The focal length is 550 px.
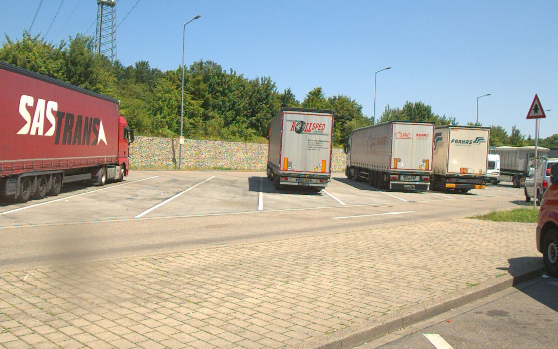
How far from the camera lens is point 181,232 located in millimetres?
12100

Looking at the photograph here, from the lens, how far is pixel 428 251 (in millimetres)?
9345

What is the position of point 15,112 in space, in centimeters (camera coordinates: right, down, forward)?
(-794, -176, 1640)

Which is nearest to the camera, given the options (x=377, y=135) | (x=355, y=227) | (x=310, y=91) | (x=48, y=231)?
(x=48, y=231)

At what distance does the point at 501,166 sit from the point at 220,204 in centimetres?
3761

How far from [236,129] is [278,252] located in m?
48.1

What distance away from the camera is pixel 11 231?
11898 millimetres

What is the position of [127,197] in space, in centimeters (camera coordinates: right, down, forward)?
(-575, 85, 2079)

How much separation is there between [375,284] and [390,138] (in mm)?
26243

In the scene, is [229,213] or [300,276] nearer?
[300,276]

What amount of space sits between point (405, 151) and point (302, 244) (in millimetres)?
23712

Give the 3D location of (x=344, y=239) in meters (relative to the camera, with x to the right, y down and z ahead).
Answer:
(1.25, 1.17, 10.51)

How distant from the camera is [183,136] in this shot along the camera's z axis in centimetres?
4761

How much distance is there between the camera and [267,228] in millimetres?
13110

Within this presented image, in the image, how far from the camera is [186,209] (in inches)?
708

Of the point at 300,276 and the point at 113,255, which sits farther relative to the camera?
the point at 113,255

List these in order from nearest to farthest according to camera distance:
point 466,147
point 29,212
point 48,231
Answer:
point 48,231 < point 29,212 < point 466,147

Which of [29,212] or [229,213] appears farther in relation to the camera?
[229,213]

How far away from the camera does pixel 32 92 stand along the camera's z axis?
1748cm

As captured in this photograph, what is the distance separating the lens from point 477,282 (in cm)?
707

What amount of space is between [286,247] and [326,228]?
402cm

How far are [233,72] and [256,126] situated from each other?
663cm

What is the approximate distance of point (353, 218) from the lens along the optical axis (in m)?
16.1
